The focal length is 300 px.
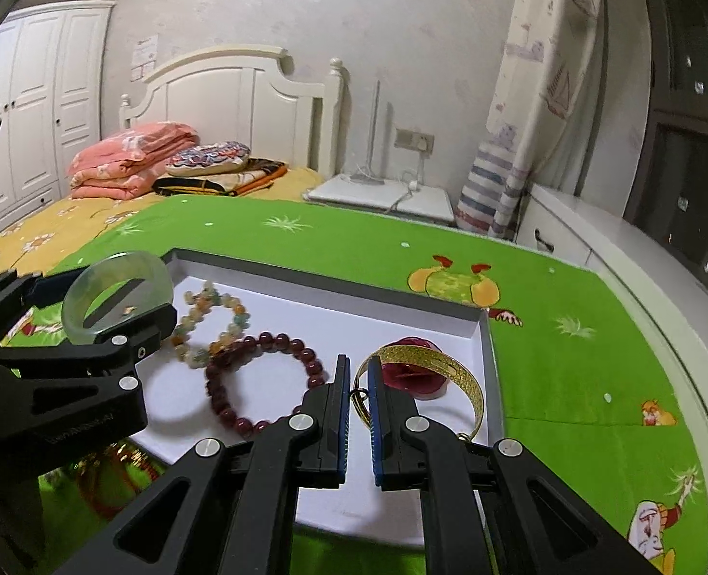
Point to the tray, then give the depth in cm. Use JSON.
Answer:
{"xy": [307, 331], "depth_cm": 22.2}

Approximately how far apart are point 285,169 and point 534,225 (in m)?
1.023

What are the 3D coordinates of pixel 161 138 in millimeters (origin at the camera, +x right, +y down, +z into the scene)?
(-939, -730, 1098)

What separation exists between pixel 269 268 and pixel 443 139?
122.4cm

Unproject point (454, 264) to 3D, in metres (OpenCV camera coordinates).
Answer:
(0.120, -0.028, 0.343)

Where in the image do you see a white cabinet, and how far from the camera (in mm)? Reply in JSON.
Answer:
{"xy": [596, 244], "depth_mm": 401}

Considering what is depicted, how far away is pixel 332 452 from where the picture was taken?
0.216ft

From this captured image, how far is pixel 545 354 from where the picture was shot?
0.221 metres

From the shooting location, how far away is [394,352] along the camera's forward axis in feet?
0.529

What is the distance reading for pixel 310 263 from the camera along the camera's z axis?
12.37 inches

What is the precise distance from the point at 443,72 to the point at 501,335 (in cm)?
126.0

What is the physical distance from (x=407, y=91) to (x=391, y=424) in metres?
1.369

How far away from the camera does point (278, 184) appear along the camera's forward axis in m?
1.135

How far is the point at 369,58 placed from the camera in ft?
3.388

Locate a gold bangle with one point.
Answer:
(457, 367)

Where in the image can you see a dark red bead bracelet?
[259, 384]

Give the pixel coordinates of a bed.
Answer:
(41, 225)

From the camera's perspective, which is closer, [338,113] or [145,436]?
[145,436]

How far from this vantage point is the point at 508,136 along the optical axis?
32.61 inches

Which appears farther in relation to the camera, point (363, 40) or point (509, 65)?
point (363, 40)

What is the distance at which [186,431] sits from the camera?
14.2 centimetres

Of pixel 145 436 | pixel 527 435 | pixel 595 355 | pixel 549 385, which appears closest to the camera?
pixel 145 436

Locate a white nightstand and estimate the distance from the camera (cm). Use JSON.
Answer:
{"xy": [384, 196], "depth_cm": 107.2}
